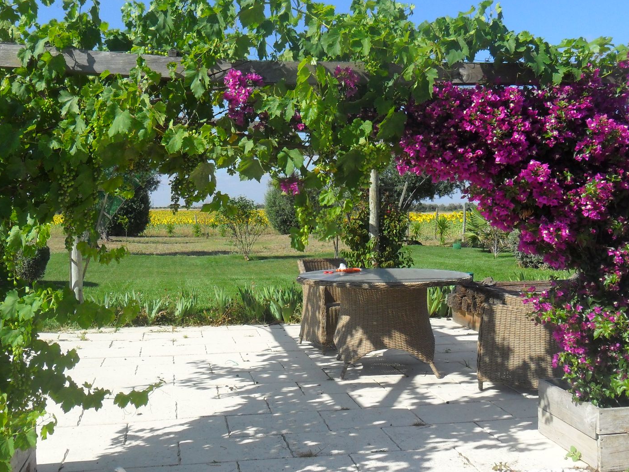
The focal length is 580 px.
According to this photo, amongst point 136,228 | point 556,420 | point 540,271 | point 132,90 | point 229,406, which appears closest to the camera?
point 132,90

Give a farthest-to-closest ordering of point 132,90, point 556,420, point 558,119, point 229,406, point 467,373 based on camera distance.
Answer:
point 467,373, point 229,406, point 556,420, point 558,119, point 132,90

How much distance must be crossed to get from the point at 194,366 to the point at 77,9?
3.22 meters

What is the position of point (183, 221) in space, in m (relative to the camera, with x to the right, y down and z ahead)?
(-6.24, -0.71, 27.71)

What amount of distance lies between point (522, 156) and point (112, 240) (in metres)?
18.3

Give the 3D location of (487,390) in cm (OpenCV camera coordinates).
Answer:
(129, 115, 443)

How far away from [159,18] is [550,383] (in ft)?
9.76

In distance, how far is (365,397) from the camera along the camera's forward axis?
4281 millimetres

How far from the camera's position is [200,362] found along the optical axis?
17.3 feet

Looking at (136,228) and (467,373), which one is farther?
(136,228)

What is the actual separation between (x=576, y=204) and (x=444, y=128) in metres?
0.74

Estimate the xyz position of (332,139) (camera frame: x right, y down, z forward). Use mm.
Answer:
(83, -455, 2732)

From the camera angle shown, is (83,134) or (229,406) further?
(229,406)

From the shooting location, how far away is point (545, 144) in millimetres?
2864

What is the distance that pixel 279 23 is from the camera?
2766 millimetres

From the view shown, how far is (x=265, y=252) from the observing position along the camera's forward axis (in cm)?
1766

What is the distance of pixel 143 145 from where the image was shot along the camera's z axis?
2493mm

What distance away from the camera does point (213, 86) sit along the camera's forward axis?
2706mm

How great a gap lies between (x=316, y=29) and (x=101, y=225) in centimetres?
739

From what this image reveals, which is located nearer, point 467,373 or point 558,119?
point 558,119

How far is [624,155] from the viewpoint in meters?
2.88

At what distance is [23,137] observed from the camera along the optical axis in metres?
2.40

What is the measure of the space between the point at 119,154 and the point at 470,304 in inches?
189
